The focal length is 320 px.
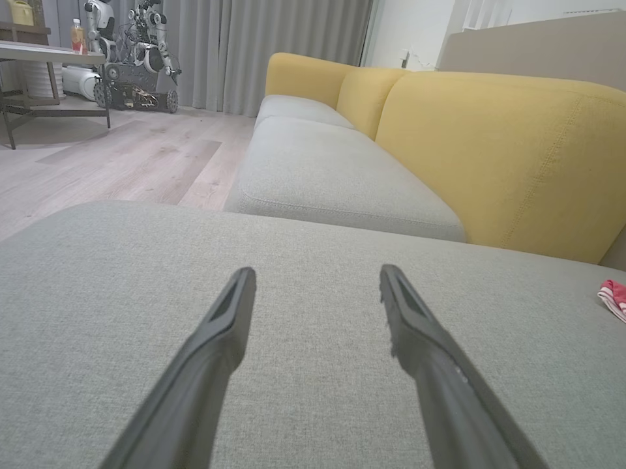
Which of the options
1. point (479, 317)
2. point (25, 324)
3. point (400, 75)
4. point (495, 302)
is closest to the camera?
point (25, 324)

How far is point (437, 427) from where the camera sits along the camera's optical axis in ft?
0.214

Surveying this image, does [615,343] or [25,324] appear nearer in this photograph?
[25,324]

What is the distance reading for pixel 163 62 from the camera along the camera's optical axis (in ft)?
9.643

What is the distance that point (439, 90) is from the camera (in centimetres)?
107.9

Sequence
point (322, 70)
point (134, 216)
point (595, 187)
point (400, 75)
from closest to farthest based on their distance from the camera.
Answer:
1. point (134, 216)
2. point (595, 187)
3. point (400, 75)
4. point (322, 70)

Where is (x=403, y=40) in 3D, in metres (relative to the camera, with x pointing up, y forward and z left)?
(1.370, 2.265, -0.640)

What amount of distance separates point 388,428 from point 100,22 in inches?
149.55

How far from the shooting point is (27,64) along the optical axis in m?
2.446

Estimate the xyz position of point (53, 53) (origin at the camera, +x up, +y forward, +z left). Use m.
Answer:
(0.920, 1.591, 1.309)

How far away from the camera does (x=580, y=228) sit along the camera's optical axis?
684 mm

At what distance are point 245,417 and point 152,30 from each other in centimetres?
354.7

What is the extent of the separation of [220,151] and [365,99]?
99.4cm

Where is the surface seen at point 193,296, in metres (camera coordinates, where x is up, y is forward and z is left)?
(-0.058, 0.297, 0.112)

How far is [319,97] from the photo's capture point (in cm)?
277.3

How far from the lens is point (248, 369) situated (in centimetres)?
23.7

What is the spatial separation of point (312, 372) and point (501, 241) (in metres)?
0.648

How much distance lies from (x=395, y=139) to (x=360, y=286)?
1.180 meters

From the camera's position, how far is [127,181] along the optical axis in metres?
1.445

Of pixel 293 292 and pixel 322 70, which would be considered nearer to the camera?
pixel 293 292

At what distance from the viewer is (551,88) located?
66.6 centimetres

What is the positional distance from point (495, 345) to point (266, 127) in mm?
1171
